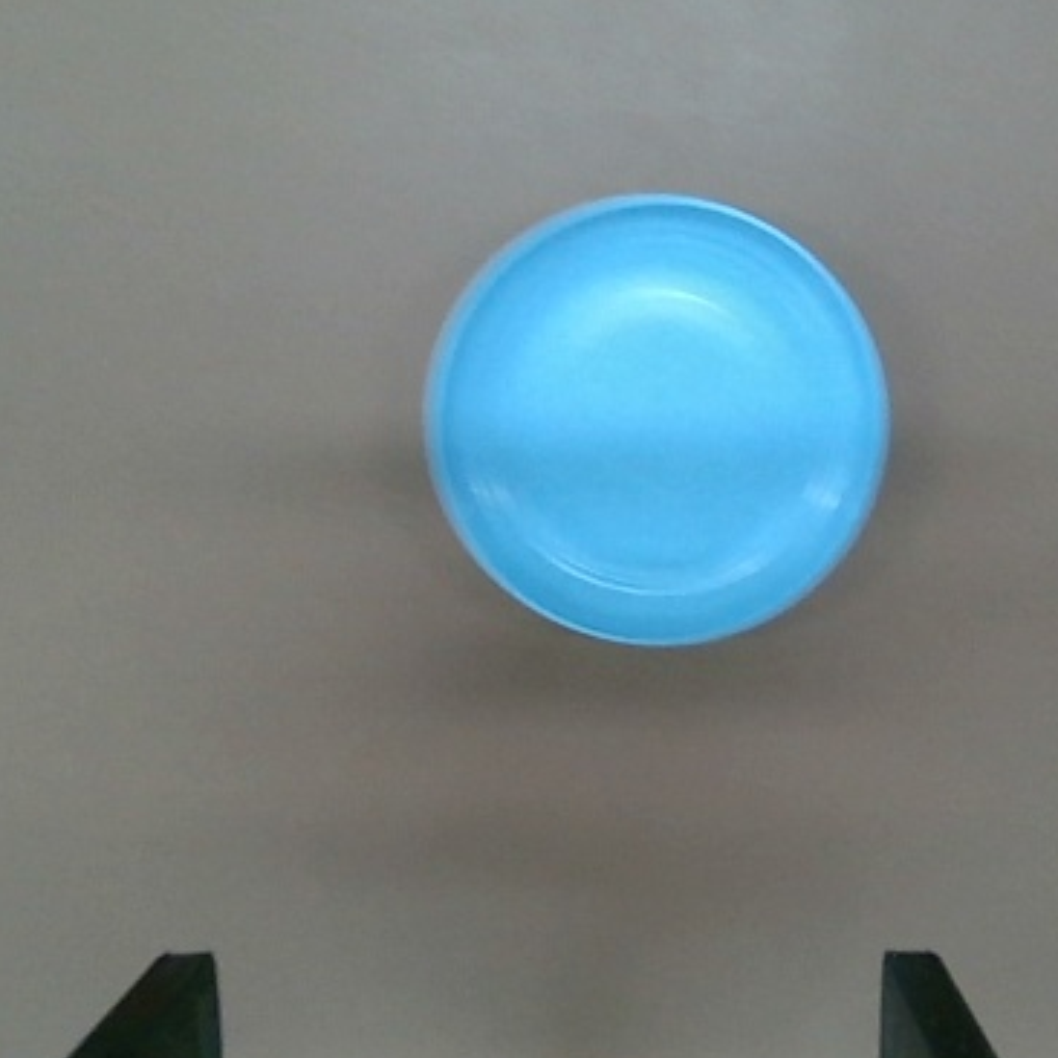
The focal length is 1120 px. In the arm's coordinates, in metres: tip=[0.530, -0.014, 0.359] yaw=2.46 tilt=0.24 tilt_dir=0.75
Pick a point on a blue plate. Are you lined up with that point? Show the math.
Blue plate: at (657, 417)
Where the gripper would land: (625, 437)
Gap right in the image ≈ 0.014 m
Gap up in the image ≈ 0.009 m
Image right, in the arm's axes = (cos(yaw), sin(yaw)) = (cos(2.46), sin(2.46)) = (-0.777, 0.630)
Image up, in the arm's axes = (-sin(yaw), cos(yaw)) = (-0.630, -0.777)
Move = gap right × image right + gap up × image up = 0.014 × (-0.777, 0.630) + 0.009 × (-0.630, -0.777) = (-0.017, 0.002) m
New position = tip + move = (0.530, -0.014) + (-0.017, 0.002) = (0.513, -0.012) m
Length of the move = √((-0.017)² + 0.002²) = 0.017 m
Lined up (within 0.02 m)? 0.017 < 0.02, so yes
